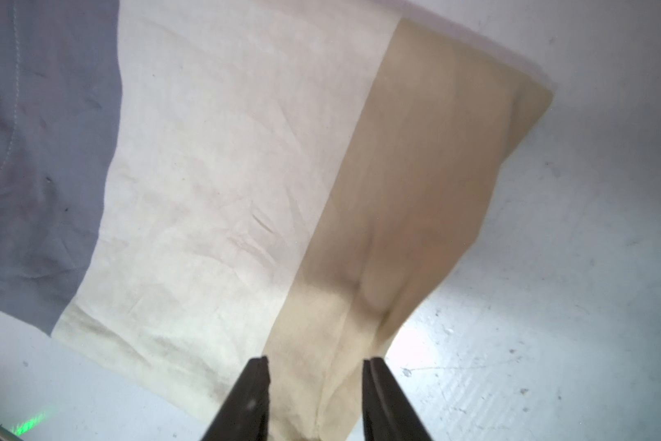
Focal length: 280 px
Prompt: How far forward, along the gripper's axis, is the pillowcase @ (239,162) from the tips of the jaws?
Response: 0.077 meters

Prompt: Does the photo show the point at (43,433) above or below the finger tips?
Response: below

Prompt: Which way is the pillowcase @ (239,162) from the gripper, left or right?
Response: left

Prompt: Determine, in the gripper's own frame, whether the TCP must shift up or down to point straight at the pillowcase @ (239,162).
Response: up

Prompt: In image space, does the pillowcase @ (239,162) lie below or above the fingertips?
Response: above

